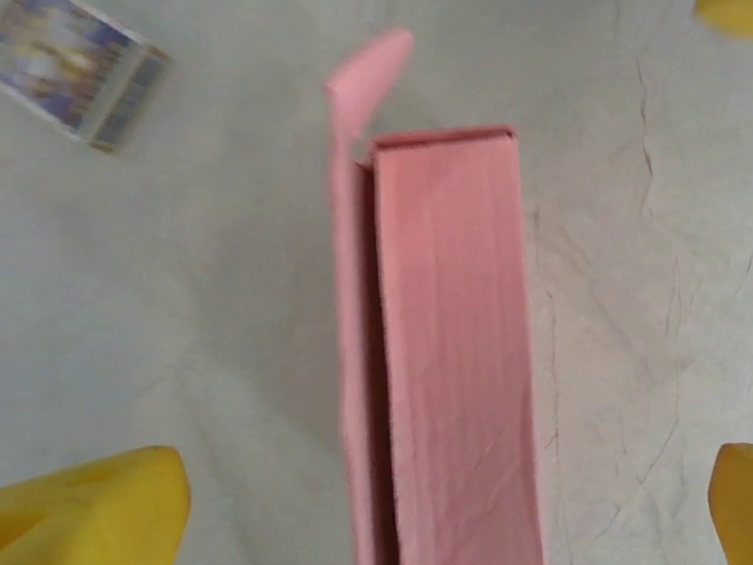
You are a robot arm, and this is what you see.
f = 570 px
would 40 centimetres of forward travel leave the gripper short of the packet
No.
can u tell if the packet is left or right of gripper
left
